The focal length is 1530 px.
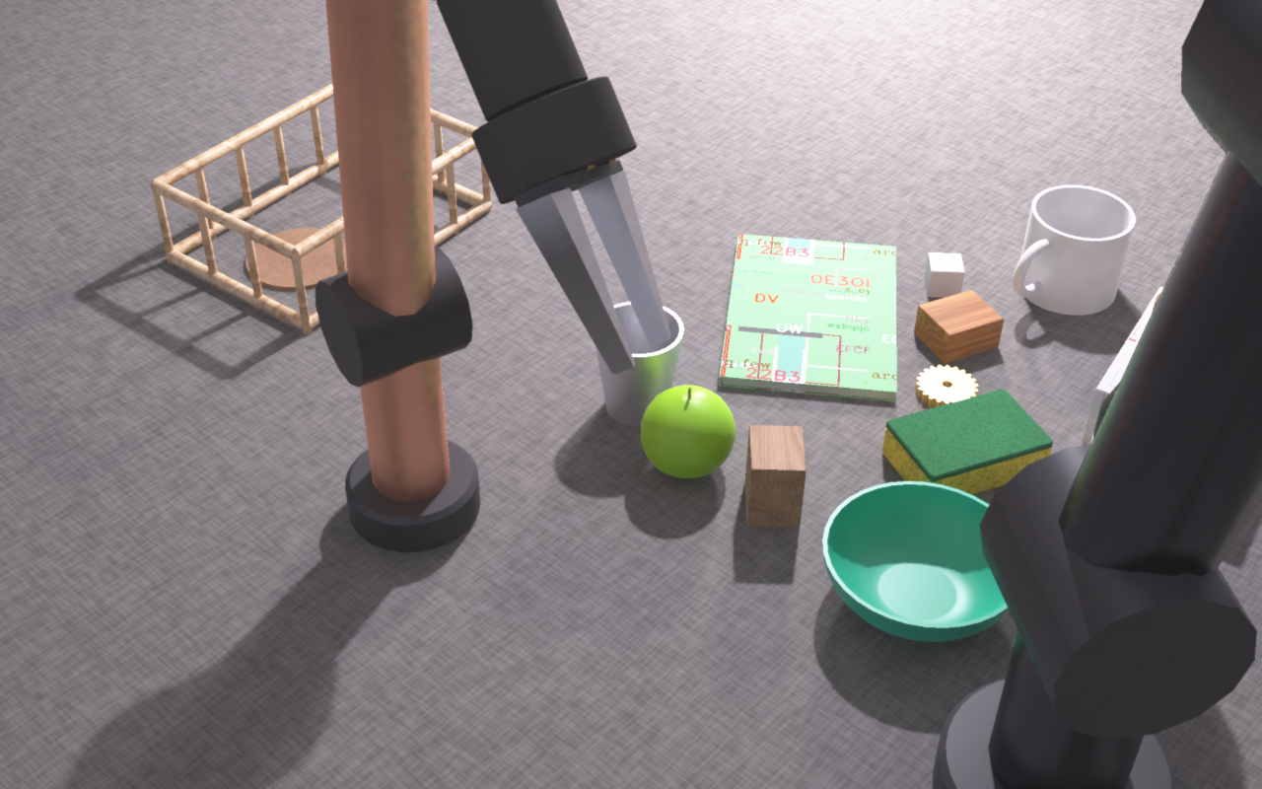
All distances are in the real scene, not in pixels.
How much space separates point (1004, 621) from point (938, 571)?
0.059 m

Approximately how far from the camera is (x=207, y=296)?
133.7 cm

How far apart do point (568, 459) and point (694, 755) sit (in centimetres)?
29.2

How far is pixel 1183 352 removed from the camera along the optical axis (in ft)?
2.293

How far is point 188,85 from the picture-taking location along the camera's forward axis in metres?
1.630

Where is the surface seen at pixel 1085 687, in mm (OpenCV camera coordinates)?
(232, 150, 779)

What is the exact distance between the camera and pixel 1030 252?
4.219ft

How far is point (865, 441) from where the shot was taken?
1.198m

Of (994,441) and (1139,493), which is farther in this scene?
(994,441)

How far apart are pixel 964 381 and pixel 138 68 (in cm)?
97.0

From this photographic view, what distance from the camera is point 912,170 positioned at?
1.511 m

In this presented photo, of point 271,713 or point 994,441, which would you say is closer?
point 271,713

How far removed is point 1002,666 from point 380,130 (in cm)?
53.6

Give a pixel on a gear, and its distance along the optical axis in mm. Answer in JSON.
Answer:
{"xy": [945, 386], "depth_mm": 1246}

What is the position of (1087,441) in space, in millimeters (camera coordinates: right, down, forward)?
(351, 36, 1172)

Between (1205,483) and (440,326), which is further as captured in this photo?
(440,326)

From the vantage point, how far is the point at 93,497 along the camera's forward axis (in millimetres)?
1141

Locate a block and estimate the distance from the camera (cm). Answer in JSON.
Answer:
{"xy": [958, 325], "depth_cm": 126.5}

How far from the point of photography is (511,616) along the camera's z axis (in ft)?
3.457
